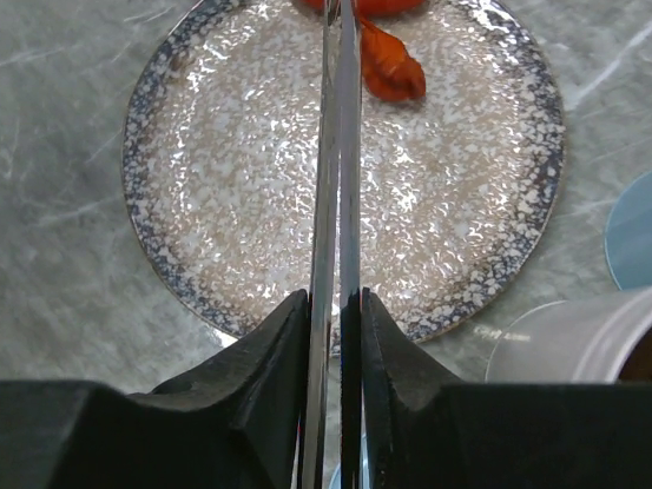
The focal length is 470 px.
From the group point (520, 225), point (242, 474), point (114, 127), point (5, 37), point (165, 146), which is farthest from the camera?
point (5, 37)

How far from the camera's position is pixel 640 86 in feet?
0.937

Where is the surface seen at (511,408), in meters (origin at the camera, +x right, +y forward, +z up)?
(0.013, 0.032, -0.012)

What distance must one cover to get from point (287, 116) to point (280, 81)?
0.084 ft

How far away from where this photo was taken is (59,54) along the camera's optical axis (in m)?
0.354

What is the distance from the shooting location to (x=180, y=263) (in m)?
0.291

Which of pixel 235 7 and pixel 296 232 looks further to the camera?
pixel 235 7

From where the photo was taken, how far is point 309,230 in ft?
0.956

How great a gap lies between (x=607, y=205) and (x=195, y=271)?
25.8 cm

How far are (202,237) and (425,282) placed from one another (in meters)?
0.142

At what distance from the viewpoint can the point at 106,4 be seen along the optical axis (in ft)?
1.170

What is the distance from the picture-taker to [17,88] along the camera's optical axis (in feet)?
1.161

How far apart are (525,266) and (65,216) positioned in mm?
308

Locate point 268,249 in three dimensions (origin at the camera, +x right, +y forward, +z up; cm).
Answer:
(-3.6, 29.3, -0.3)

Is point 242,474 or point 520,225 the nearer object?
point 242,474

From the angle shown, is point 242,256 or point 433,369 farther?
point 242,256

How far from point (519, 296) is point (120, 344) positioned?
0.253m

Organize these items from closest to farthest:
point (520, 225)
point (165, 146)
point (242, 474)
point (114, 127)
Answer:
point (242, 474) < point (520, 225) < point (165, 146) < point (114, 127)

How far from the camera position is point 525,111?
28.0 centimetres

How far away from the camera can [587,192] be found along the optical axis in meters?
0.278

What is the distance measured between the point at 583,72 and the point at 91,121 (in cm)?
34.0

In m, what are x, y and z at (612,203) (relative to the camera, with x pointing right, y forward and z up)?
(0.177, 0.275, 0.026)

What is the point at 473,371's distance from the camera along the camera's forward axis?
10.60 inches
